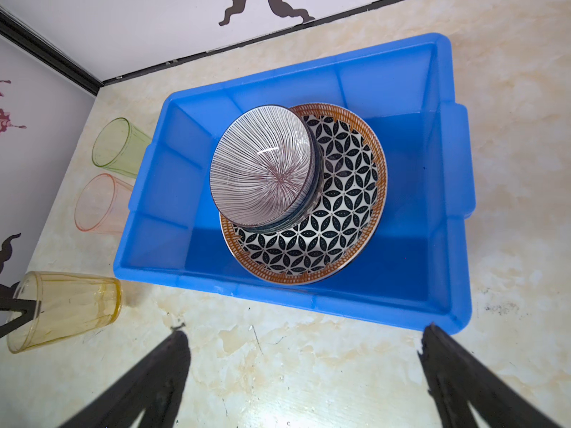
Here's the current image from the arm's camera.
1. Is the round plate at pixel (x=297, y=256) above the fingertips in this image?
Yes
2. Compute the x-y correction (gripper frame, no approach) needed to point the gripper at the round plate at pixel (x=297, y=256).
Left by 0.6 centimeters / down by 8.5 centimeters
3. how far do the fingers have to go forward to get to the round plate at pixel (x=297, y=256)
Approximately 15.6 centimeters
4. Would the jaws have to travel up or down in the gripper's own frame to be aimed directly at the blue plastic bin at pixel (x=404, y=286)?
Down
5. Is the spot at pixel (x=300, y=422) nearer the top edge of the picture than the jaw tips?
No
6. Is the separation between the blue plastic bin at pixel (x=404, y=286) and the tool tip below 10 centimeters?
No
